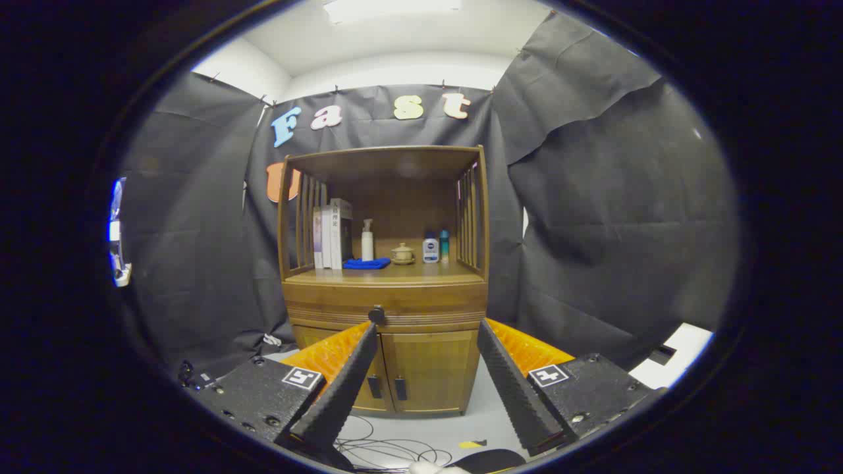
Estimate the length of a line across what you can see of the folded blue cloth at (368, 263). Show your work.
True size ~ 16.9 cm
Edges: (342, 265), (390, 263)
Size in the image = sqrt((390 - 342)**2 + (265 - 263)**2) = 48 px
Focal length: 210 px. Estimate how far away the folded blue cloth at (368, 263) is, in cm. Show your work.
Depth = focal length * true size / size in the image = 210 * 16.9 / 48 = 73.9 cm
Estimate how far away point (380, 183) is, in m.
0.840
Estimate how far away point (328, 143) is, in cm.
110.9
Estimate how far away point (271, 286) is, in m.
1.030
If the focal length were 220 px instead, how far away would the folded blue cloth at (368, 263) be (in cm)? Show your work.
Depth = focal length * true size / size in the image = 220 * 16.9 / 48 = 77.5 cm
